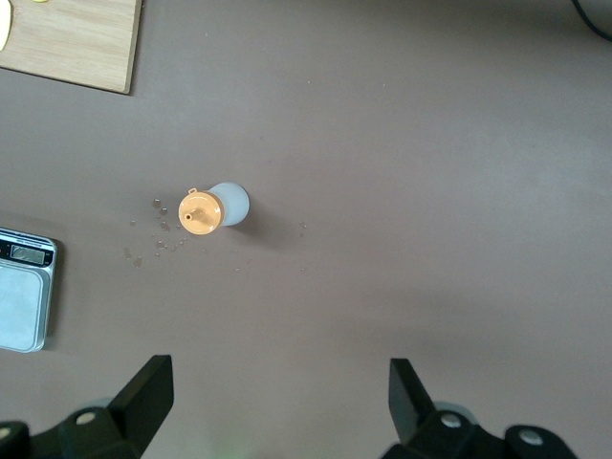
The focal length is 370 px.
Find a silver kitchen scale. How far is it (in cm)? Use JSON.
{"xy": [29, 255], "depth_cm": 60.8}
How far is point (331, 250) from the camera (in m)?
0.623
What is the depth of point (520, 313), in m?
0.636
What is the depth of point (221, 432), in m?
0.678
